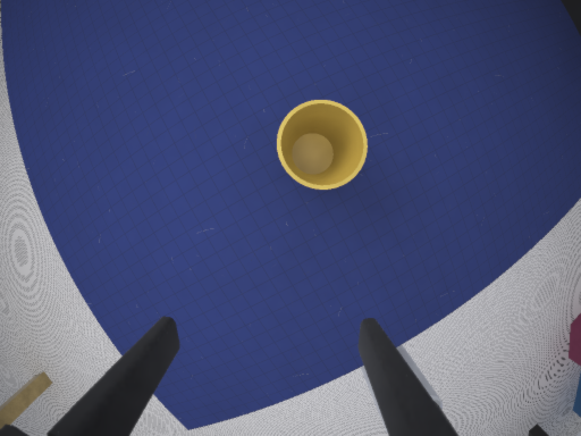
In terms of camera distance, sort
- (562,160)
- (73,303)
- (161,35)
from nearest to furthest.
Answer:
(161,35), (562,160), (73,303)

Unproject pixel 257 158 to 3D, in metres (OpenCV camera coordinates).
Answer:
(-0.033, -0.059, 0.275)

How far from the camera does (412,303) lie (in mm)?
299

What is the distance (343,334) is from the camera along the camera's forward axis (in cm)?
30.2

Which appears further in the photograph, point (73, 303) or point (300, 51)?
point (73, 303)

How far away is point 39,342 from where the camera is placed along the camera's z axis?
1117 millimetres

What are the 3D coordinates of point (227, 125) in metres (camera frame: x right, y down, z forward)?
(-0.063, -0.093, 0.270)

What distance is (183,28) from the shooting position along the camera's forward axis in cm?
25.4

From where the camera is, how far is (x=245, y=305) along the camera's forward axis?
29.4 cm

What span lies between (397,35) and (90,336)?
1639 millimetres

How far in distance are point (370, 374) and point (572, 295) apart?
2192 millimetres

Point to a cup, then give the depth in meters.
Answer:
(321, 144), 0.271 meters

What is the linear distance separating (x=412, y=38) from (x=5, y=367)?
2.819 metres

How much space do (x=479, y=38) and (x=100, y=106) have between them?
47.8 cm

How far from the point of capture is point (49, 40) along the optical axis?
24.3cm

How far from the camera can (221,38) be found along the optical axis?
0.844ft

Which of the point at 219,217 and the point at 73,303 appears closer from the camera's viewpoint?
the point at 219,217

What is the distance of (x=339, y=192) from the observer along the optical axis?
0.281 meters
